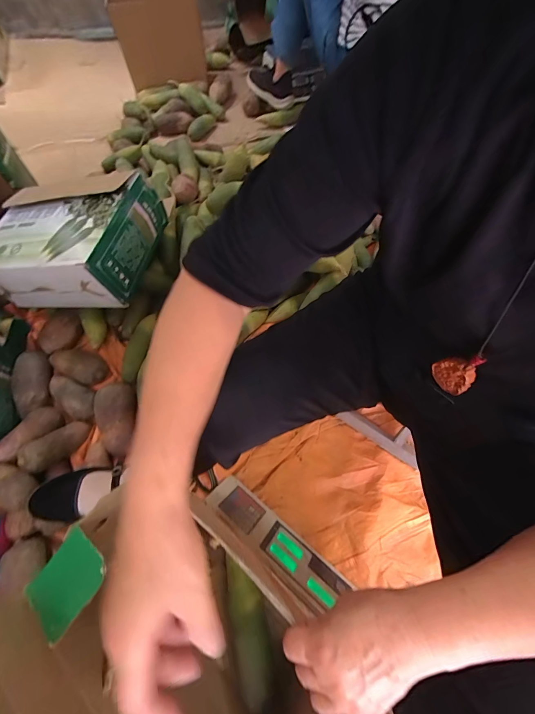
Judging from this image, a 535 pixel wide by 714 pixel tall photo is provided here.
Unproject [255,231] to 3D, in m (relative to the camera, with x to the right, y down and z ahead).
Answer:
(-0.010, -0.098, 0.236)

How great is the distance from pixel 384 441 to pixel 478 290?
1.764 ft

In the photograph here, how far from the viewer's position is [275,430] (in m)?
0.375

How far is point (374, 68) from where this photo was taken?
0.167m

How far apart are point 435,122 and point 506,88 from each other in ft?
0.098

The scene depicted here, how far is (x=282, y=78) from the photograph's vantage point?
1.223 m

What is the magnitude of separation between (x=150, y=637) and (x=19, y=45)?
2.632 meters

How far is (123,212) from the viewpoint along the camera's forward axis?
629 mm

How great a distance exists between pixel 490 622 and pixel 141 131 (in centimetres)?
151.7

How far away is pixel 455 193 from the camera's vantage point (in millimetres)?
183

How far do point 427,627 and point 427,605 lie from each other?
0.57 inches

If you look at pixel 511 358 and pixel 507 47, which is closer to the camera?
pixel 507 47

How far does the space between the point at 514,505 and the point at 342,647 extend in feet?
1.039

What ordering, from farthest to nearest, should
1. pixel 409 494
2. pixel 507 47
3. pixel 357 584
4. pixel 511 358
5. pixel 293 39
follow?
pixel 293 39
pixel 409 494
pixel 357 584
pixel 511 358
pixel 507 47

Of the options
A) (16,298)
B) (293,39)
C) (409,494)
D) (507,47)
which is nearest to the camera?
(507,47)

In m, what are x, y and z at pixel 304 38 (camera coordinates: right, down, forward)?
(0.139, -1.208, 1.149)

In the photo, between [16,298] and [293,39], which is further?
[293,39]

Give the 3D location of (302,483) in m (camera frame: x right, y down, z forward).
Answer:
(0.075, 0.273, 0.654)

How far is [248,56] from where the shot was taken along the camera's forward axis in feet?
4.801

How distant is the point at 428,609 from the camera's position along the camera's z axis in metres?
0.238

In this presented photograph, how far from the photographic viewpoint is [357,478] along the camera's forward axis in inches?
25.72

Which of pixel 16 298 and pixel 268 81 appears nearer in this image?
pixel 16 298

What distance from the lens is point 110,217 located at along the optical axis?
0.606m
